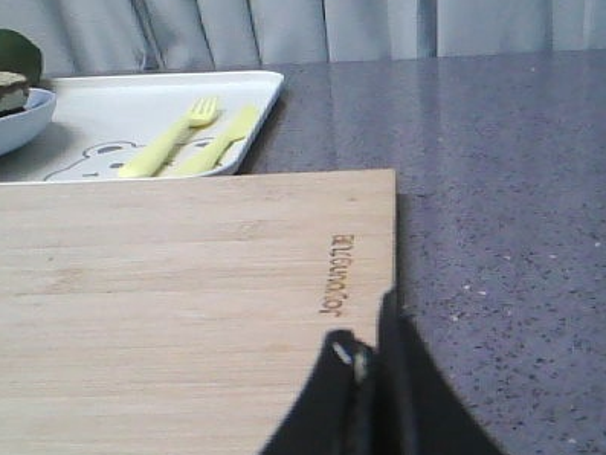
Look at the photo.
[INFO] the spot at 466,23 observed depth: 73 cm
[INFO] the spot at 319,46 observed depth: 77 cm
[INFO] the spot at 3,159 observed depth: 54 cm
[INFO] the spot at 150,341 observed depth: 29 cm
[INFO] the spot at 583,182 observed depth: 43 cm
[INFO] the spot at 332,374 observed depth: 10 cm
